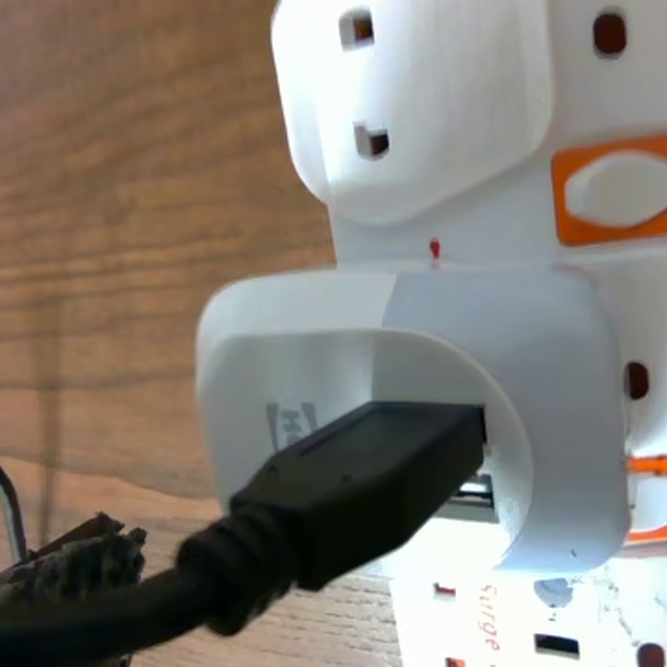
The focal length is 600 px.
how far left right up down to get on the white plug located at (323,341)
Answer in a sentence.
Answer: Jog 1.1 centimetres left and 3.6 centimetres up.
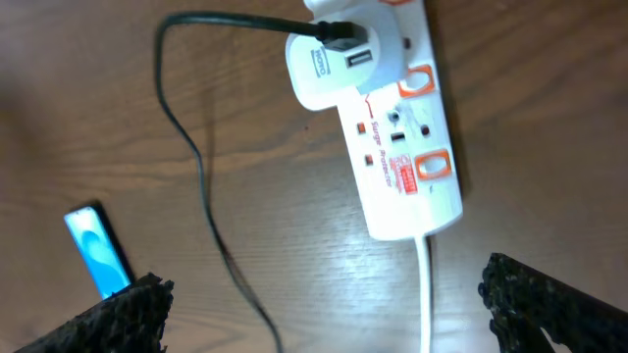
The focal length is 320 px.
how far left right up down to get on the white plug located at (330,73)
Answer in a sentence.
Answer: Jog 1.0 centimetres right and 4.9 centimetres up.
